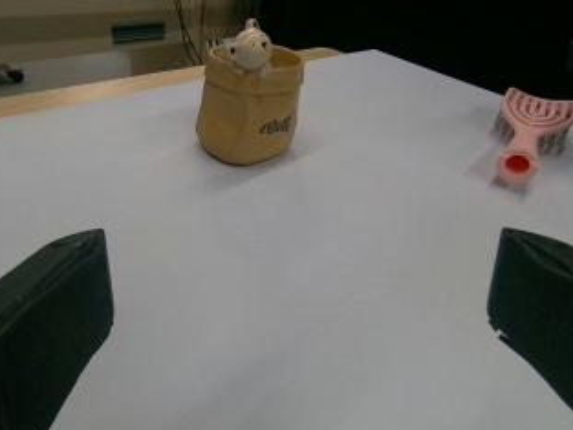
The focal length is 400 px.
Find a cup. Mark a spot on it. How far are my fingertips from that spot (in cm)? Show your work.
Where the fingertips would meet: at (294, 242), depth ~ 11.2 cm
Cup: at (249, 105), depth ~ 29.1 cm
Ahead = object depth - fingertip depth = 29.1 - 11.2 = 17.9 cm
Right of the fingertips ~ -1.6 cm
Down from the fingertips ~ -9.0 cm
Total distance = sqrt(ahead**2 + right**2 + down**2) = sqrt(17.9**2 + (-1.6)**2 + (-9.0)**2) = 20.1 cm
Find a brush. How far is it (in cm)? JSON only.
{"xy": [533, 129], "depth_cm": 38.3}
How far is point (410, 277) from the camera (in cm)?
24.0
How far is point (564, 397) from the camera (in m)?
0.070
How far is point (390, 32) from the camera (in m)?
1.418
